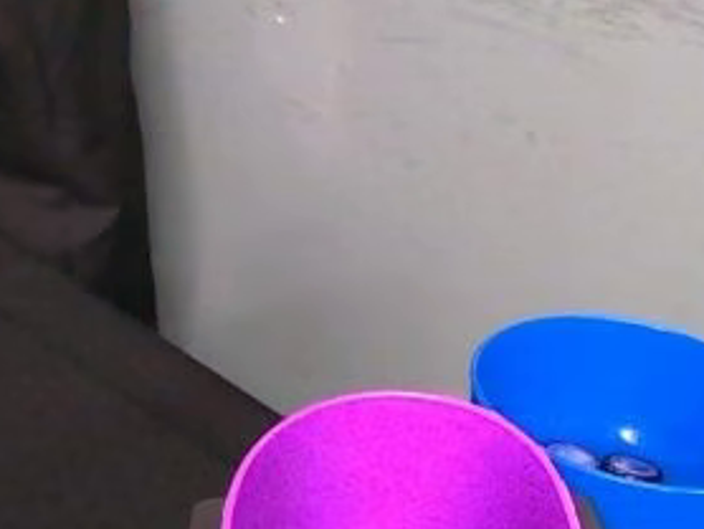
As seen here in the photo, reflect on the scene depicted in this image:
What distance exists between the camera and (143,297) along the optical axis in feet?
3.009

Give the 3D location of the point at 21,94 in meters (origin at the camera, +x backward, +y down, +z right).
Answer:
(-0.739, -0.128, -0.250)

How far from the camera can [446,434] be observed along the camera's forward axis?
6.60 inches

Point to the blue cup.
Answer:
(652, 436)

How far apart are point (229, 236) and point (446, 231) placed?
28.7 centimetres

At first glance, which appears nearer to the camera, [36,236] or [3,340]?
[3,340]

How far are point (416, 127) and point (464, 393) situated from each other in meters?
0.218

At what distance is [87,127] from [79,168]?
0.115 ft

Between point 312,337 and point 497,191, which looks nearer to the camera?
point 497,191

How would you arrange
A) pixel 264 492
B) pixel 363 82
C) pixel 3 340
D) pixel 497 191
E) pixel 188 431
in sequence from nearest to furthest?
pixel 264 492 < pixel 188 431 < pixel 3 340 < pixel 497 191 < pixel 363 82

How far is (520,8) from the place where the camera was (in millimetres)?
625

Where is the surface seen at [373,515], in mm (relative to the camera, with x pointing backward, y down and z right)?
(-175, 43, 4)

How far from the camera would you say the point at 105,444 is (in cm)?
45.2

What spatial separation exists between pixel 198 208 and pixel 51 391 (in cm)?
51.4

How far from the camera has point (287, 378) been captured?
38.53 inches

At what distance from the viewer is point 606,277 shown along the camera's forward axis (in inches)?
25.79

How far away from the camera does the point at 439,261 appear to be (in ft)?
2.506

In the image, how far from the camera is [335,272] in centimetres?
86.0
